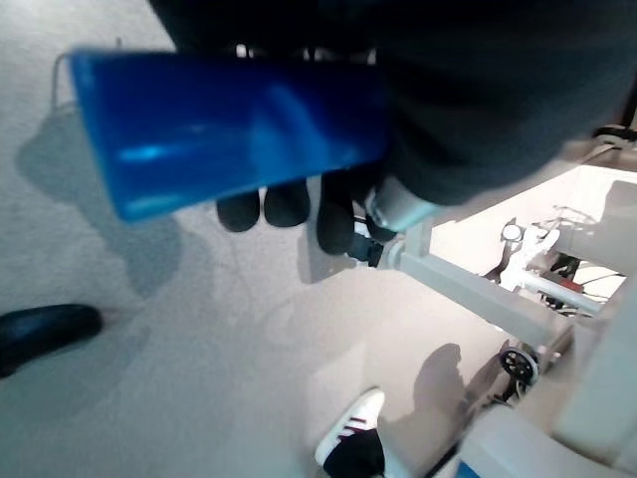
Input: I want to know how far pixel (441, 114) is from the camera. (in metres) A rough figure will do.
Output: Somewhere near 0.06m.
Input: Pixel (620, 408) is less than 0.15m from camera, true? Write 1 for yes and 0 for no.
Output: 0
